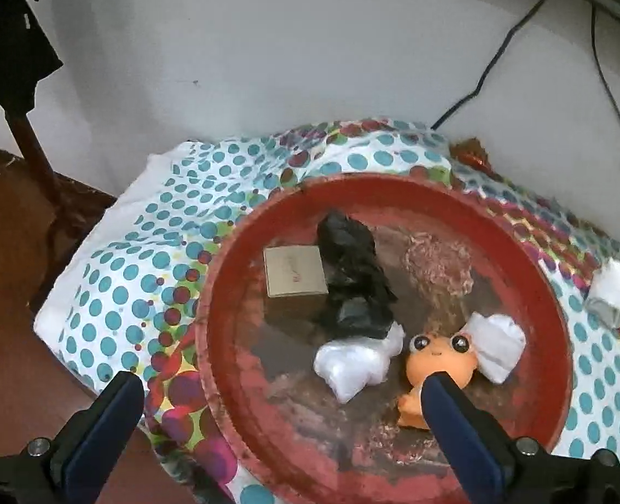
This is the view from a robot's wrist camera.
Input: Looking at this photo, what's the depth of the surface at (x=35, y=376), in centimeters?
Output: 73.5 centimeters
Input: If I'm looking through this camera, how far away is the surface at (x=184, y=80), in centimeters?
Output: 58.5 centimeters
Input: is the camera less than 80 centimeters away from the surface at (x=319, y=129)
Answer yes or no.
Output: yes
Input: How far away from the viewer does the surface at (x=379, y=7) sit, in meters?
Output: 0.363 meters
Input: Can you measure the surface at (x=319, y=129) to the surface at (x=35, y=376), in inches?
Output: 41.6 inches
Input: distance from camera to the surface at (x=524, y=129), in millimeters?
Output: 389 millimeters
